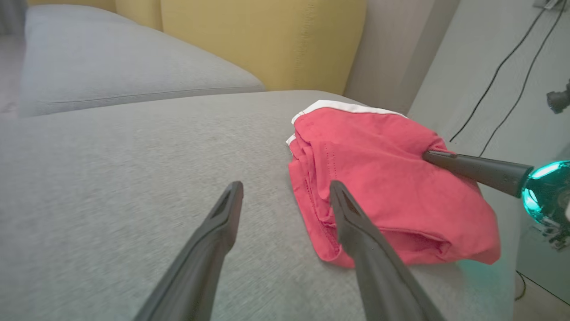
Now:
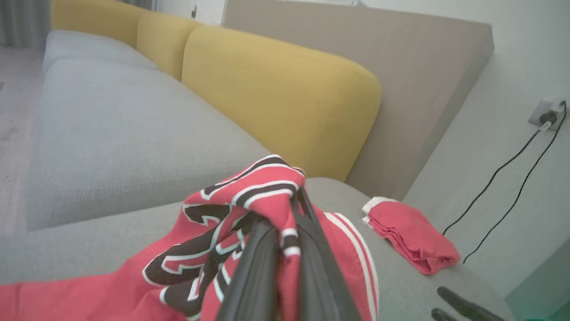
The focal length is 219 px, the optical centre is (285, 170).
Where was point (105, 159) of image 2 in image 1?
[82, 78]
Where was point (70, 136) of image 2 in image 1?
[48, 66]
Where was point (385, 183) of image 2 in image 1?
[380, 97]
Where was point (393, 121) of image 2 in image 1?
[382, 25]
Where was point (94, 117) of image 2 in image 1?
[71, 53]
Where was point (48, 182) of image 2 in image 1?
[30, 98]
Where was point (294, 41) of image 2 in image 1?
out of view
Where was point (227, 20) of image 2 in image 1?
out of view
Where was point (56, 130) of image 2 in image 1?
[36, 64]
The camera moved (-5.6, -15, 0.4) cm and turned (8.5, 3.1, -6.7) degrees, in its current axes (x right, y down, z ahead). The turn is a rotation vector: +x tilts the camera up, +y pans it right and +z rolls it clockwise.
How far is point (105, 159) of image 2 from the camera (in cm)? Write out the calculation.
Same point in image 1: (82, 78)
Lens distortion: too large to triangulate
Depth by eye ≈ 42.1 cm
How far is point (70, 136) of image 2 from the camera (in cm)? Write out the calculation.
Same point in image 1: (48, 66)
Lens distortion: too large to triangulate
Depth by eye ≈ 44.7 cm
